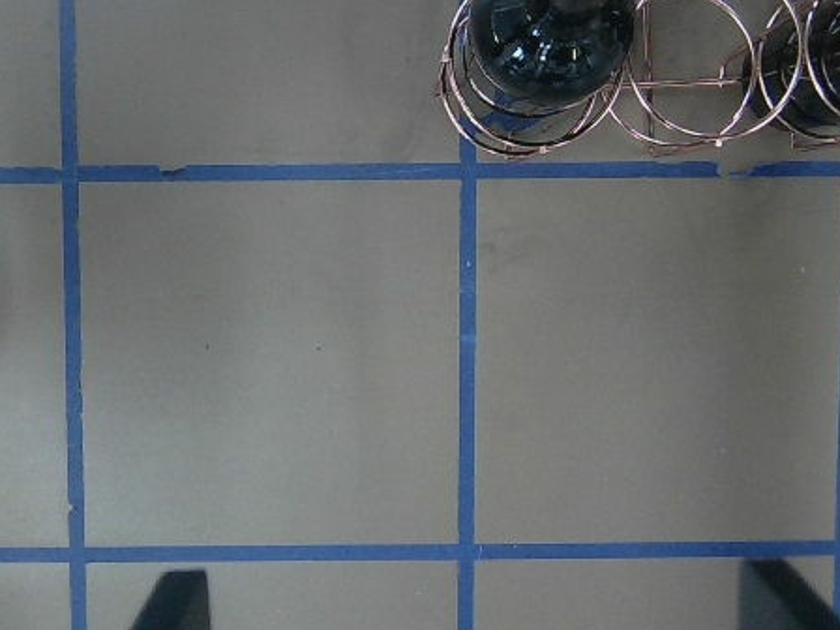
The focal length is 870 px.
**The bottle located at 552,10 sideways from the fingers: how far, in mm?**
Right 46 mm

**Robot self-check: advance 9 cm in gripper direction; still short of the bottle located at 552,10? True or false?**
True

